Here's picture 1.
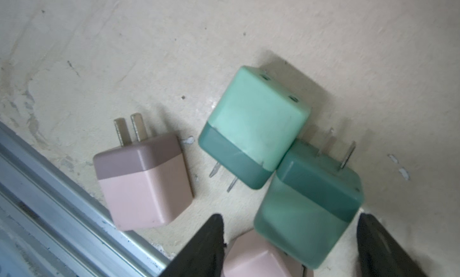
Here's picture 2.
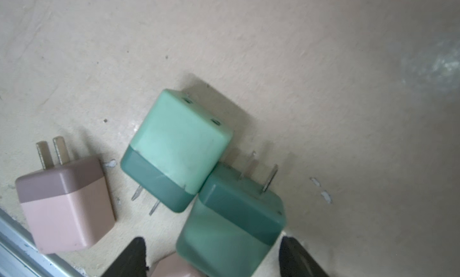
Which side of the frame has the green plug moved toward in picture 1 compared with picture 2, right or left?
Right
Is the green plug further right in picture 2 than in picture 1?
No
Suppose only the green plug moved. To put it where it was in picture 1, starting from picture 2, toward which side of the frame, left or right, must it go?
Right
